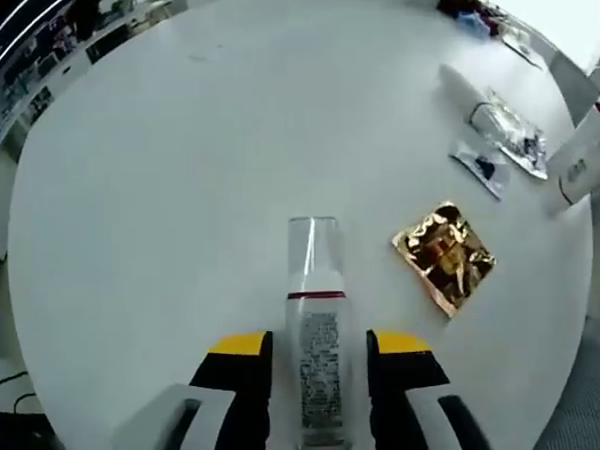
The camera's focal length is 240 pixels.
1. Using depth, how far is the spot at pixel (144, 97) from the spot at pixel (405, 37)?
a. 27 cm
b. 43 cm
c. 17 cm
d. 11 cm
b
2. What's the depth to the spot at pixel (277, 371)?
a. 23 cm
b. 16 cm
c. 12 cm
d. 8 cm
c
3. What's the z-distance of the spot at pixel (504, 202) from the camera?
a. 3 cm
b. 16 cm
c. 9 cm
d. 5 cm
b
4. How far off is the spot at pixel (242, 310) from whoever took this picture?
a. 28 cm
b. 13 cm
b
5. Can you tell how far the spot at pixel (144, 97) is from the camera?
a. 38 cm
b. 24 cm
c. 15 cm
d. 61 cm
b
